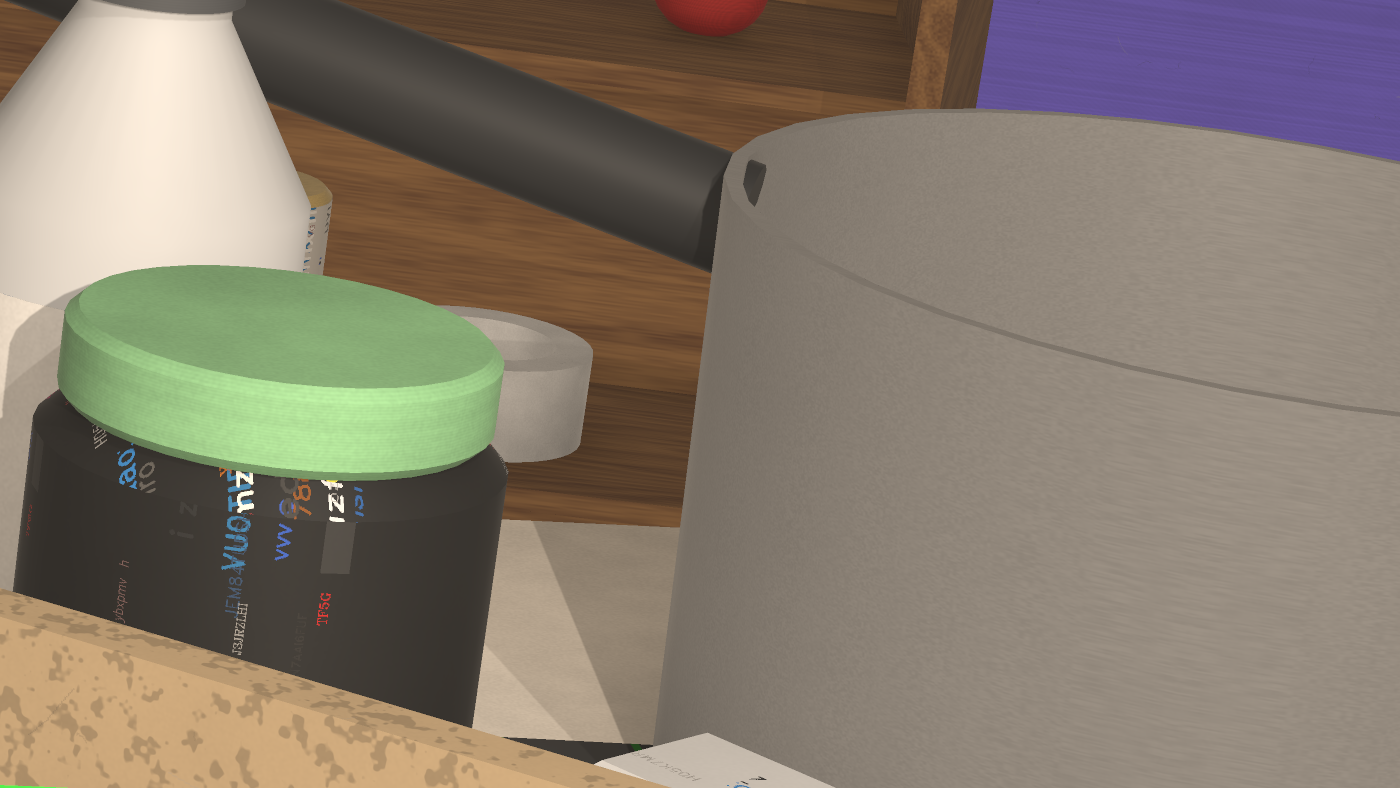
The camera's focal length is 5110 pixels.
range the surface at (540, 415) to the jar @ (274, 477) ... 1793mm
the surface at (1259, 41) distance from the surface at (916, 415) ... 2430mm
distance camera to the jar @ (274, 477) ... 786mm
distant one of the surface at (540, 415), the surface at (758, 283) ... The surface at (540, 415)
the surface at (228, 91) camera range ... 856mm
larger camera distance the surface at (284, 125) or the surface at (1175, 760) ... The surface at (284, 125)
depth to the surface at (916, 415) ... 842mm
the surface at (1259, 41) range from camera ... 3240mm
